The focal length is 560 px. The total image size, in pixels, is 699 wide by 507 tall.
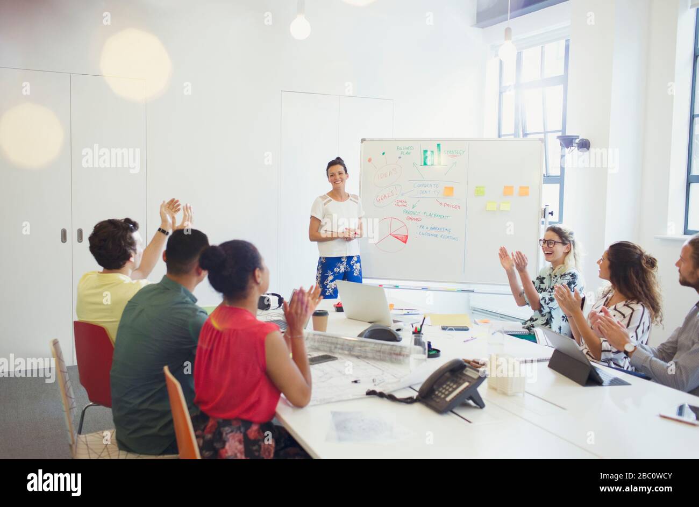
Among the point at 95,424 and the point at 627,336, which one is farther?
the point at 95,424

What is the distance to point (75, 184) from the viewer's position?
183 inches

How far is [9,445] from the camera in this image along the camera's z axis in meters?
3.18

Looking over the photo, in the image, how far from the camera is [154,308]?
2018mm

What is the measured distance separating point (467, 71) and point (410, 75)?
767 mm

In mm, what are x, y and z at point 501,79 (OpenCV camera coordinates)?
(1726, -1966, 6344)

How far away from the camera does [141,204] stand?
4.87 meters

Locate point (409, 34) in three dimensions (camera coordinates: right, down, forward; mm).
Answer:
(634, -2321, 5930)

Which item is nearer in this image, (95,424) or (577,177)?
(95,424)

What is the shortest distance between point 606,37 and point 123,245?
4212 mm

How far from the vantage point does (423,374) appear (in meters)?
2.04

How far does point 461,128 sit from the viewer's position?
6309mm

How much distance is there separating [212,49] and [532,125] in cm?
338

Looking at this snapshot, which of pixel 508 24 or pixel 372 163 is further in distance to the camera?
pixel 508 24

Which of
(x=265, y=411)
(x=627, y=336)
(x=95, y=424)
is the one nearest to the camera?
(x=265, y=411)

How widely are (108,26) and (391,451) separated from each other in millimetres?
4494

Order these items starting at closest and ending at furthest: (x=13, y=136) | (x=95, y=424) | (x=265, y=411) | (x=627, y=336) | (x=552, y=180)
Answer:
(x=265, y=411)
(x=627, y=336)
(x=95, y=424)
(x=13, y=136)
(x=552, y=180)

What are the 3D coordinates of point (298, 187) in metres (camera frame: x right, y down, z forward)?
(-0.50, -0.64, 5.50)

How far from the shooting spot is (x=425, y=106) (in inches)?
239

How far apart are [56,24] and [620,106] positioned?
4666mm

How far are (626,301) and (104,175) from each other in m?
4.06

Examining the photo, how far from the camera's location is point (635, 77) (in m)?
4.71

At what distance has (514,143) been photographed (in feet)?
15.3
